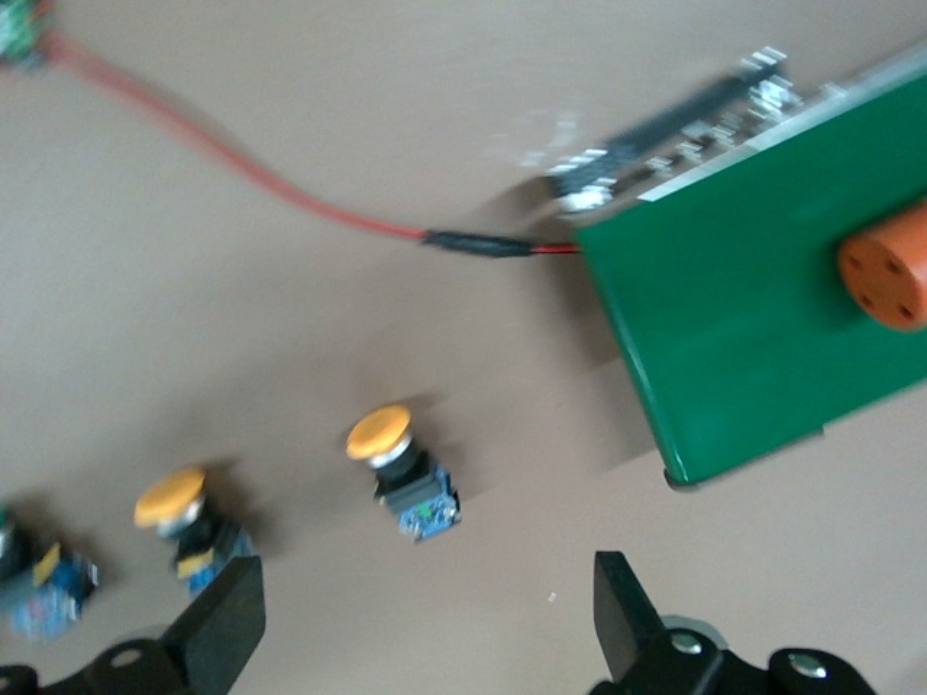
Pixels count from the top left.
### With x set to the orange cylinder seen at (884, 261)'s center column, would img[:, :x] contain the yellow button seen at (381, 430)'s center? Return JSON.
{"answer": "yes"}

### Seen through the back of a slide of this image, which side holds the orange cylinder seen at (884, 261), right or left? Return JSON.
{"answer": "left"}

